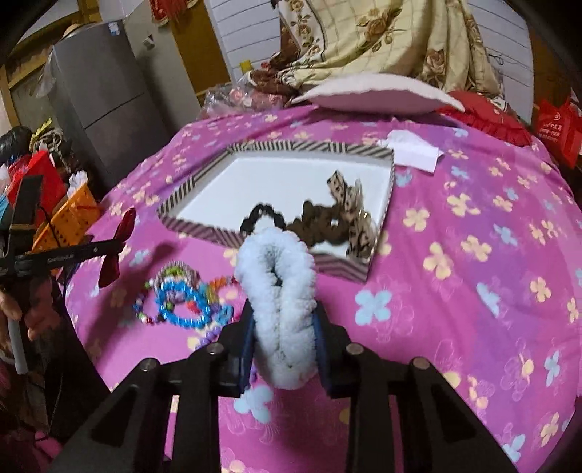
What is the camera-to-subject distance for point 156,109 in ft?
3.77

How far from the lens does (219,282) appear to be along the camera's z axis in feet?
0.78

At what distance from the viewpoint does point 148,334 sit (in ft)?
0.71

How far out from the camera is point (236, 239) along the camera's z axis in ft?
0.81

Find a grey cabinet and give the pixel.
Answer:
(102, 98)

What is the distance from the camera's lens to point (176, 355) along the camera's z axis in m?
0.19

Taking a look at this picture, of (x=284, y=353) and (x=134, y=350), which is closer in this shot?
(x=284, y=353)

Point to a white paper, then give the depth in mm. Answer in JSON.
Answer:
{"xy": [415, 151], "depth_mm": 302}

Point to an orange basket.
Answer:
(69, 215)

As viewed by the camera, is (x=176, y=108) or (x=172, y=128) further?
(x=172, y=128)

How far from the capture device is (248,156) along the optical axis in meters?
0.44

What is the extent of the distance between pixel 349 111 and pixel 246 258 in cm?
59.0

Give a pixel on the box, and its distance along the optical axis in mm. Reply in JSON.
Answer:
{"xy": [309, 147], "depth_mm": 361}

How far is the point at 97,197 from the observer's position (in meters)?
1.03

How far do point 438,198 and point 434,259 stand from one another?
0.387 ft

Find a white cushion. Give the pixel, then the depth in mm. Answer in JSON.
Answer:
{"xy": [375, 95], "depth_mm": 397}

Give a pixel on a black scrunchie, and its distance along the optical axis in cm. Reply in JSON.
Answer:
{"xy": [260, 215], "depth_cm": 29.8}

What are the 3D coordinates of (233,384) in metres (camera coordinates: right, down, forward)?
(-0.016, 0.045, 0.063)

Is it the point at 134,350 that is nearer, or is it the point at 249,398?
the point at 249,398

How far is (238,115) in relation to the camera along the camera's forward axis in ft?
2.61

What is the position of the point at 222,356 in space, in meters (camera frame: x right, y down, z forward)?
(-0.021, 0.039, 0.073)

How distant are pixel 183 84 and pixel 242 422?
1.85 meters

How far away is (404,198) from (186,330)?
0.31 m
